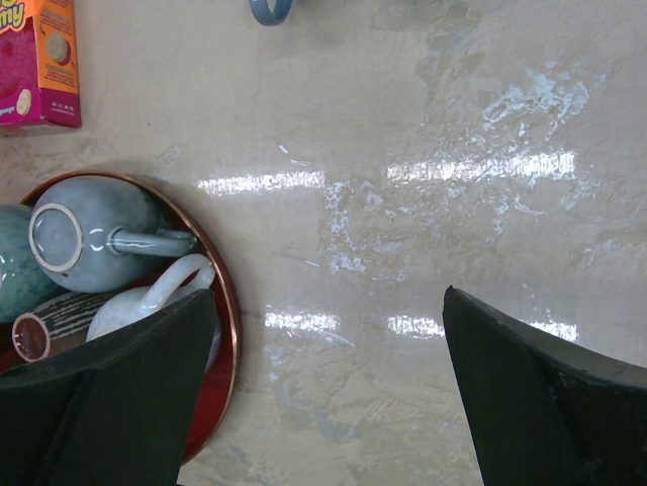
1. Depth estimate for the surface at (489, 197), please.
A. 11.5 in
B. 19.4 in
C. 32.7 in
A
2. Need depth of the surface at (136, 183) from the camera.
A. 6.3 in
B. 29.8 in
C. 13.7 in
C
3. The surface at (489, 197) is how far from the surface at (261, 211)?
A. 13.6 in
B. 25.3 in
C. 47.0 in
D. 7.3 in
D
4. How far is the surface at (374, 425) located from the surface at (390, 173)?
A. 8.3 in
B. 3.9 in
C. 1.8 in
A
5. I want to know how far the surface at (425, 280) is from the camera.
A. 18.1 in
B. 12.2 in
B
